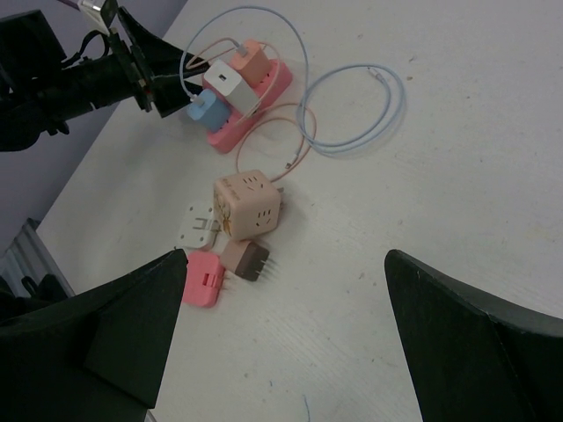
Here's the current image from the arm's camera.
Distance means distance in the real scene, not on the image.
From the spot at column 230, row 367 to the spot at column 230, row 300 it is 0.073 m.
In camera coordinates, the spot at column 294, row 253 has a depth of 0.384 m.
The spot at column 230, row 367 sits 0.373 m from the camera.
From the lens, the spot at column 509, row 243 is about 0.287 m away.
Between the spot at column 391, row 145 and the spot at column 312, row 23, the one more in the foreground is the spot at column 391, row 145.
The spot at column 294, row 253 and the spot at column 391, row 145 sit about 0.158 m from each other.
